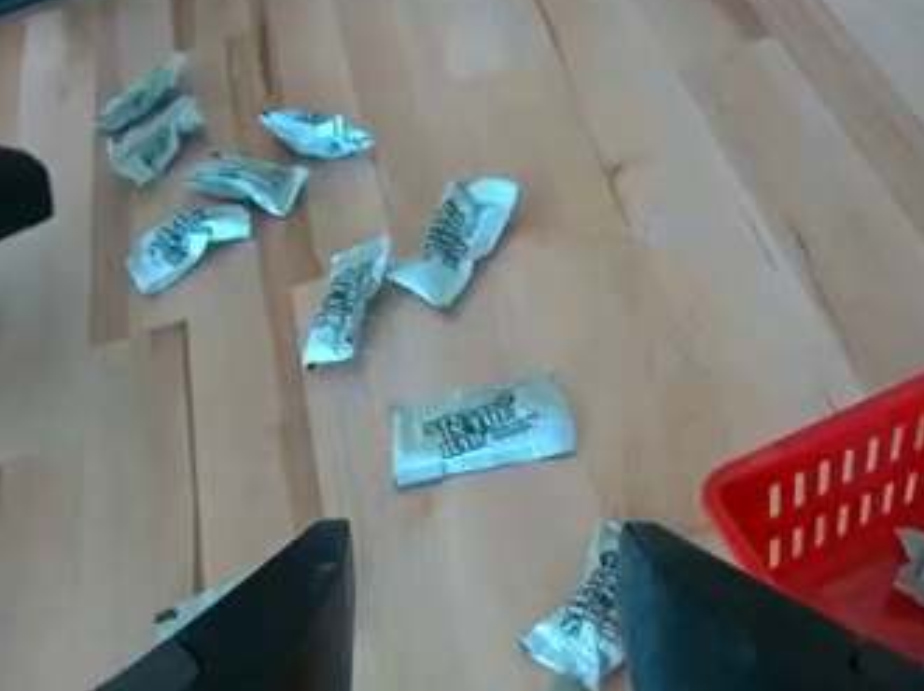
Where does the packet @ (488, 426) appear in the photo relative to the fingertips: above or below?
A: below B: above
B: above
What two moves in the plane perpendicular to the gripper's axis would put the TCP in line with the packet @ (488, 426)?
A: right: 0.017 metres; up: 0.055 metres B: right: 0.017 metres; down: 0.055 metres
B: right: 0.017 metres; down: 0.055 metres
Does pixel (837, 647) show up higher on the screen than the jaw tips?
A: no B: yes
A: no
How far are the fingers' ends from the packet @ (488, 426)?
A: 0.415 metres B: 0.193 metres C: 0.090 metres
B: 0.193 metres
